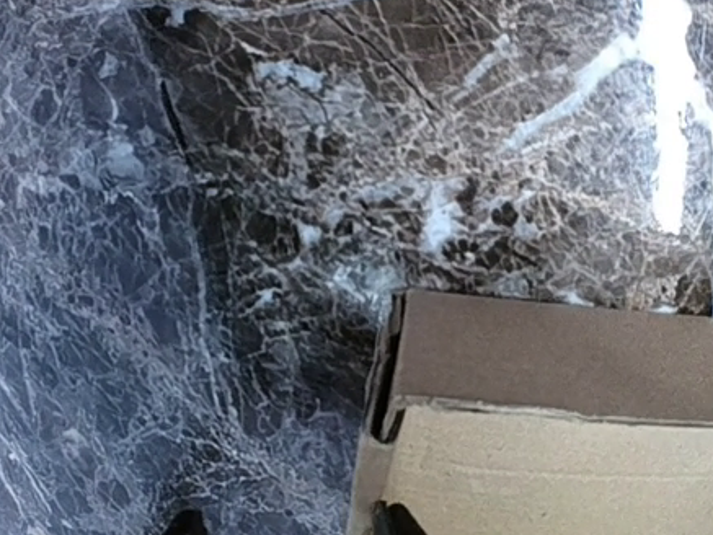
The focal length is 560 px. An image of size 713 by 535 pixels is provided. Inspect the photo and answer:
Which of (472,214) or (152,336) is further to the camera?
(152,336)

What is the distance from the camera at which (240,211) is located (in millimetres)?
133

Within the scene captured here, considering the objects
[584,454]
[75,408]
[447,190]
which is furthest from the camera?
[75,408]

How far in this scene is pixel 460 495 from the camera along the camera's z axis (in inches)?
6.08

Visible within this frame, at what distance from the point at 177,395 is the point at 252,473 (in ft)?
0.117

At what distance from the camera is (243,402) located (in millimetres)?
157

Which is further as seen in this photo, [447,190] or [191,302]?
[191,302]

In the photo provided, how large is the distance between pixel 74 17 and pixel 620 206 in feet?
0.458

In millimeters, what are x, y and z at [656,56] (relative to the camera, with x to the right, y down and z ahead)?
(66, -44, 104)

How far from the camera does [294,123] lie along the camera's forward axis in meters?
0.122

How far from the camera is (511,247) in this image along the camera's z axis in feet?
0.414

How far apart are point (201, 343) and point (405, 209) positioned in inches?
2.69

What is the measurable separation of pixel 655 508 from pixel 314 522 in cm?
11.1

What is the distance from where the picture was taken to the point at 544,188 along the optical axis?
120 mm

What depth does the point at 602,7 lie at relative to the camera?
10.2 centimetres

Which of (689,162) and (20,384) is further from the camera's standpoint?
(20,384)

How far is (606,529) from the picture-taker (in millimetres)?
154

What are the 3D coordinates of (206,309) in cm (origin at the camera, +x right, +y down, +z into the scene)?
(-4.0, 1.1, 14.6)

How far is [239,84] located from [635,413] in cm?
10.7

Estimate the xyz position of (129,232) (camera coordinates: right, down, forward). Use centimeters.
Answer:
(-6.0, -0.9, 14.0)

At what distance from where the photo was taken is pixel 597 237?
0.400 ft

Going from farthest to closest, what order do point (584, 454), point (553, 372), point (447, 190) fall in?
point (584, 454) → point (447, 190) → point (553, 372)

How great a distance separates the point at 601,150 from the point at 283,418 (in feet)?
0.361
